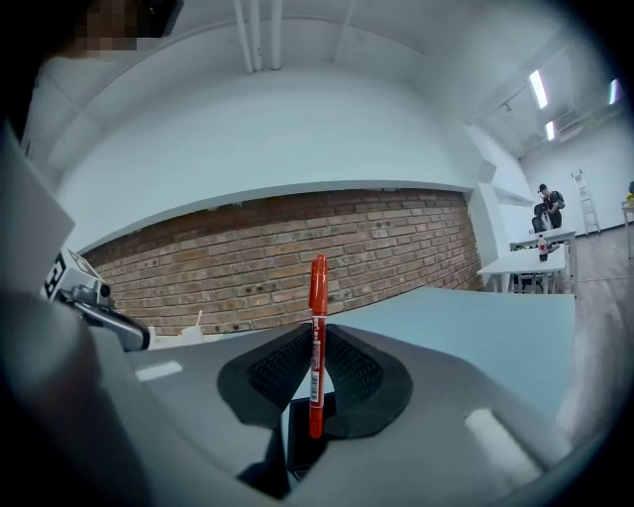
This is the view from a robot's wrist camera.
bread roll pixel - can't see any bread roll
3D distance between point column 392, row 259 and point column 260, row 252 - 74.8 centimetres
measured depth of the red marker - 11.1 centimetres
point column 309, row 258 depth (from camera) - 76.9 centimetres
